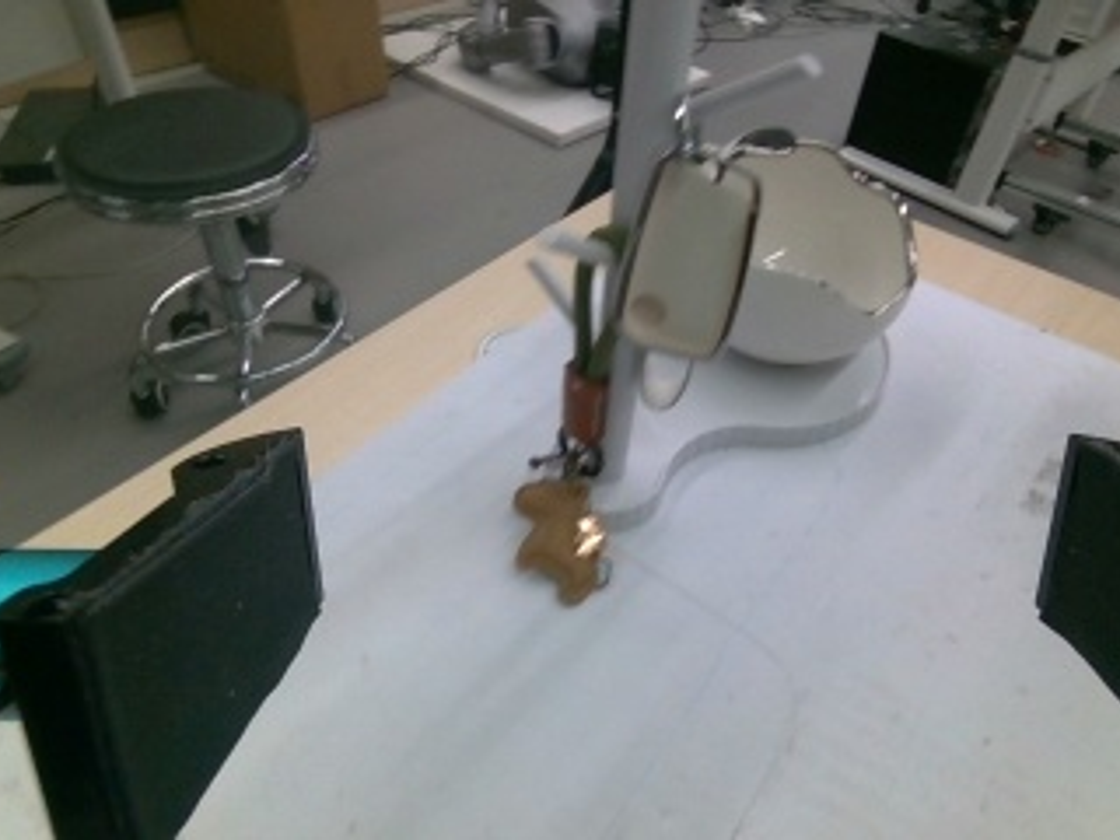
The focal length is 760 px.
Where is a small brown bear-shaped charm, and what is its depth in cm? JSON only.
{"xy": [561, 547], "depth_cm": 33.4}
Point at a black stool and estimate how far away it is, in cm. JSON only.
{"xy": [190, 155], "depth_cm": 95.2}
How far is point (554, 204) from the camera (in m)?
1.805
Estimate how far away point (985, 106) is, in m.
1.825
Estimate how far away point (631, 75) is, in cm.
23.0
